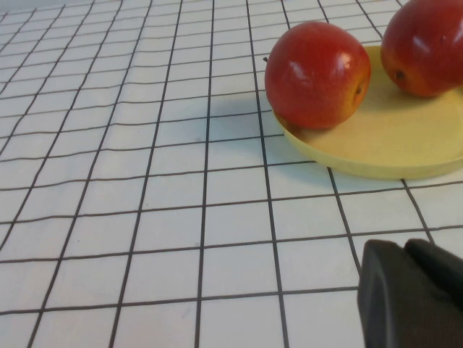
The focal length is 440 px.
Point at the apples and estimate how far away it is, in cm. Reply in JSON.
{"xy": [318, 75], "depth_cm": 32.0}
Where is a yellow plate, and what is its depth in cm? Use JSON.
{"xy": [391, 141], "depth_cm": 34.7}
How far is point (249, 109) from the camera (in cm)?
41.1
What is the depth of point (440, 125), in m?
0.353
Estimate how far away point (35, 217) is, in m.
0.338
